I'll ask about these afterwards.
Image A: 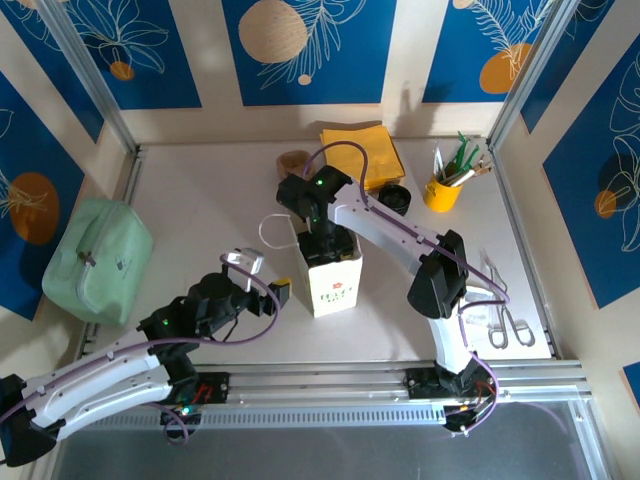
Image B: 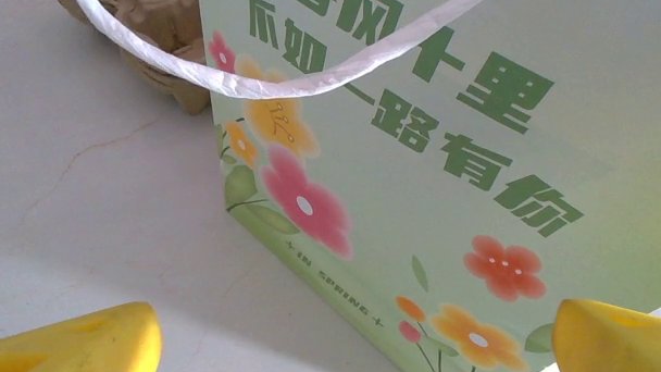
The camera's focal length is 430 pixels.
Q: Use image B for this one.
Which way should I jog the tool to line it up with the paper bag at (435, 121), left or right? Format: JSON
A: {"answer": "right"}
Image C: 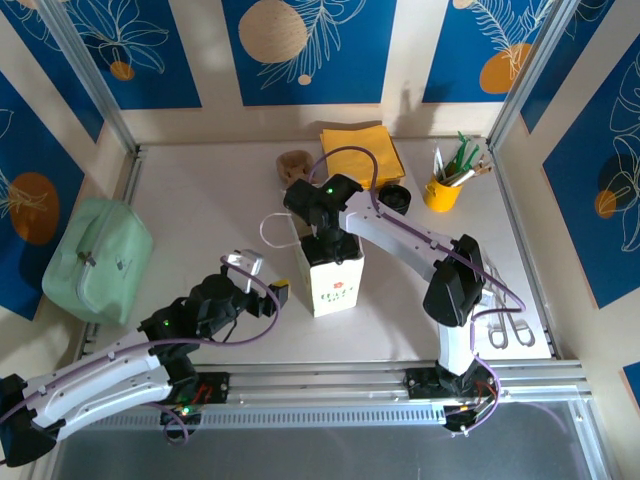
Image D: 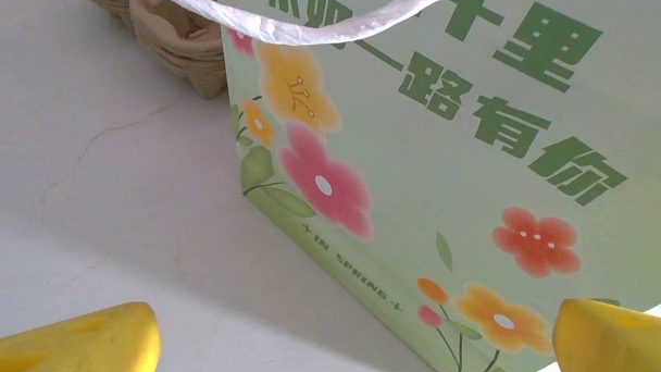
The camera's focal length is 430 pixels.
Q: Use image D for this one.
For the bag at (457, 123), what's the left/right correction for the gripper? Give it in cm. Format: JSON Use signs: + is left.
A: {"left_cm": -3}
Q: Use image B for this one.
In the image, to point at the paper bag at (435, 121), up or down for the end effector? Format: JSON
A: {"answer": "up"}
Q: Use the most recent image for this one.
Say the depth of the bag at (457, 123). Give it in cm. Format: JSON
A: {"answer_cm": 14}
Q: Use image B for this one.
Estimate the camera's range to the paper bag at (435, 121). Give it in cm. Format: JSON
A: {"answer_cm": 14}
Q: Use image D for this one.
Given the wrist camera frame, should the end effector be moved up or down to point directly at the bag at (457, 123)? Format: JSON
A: {"answer": "up"}
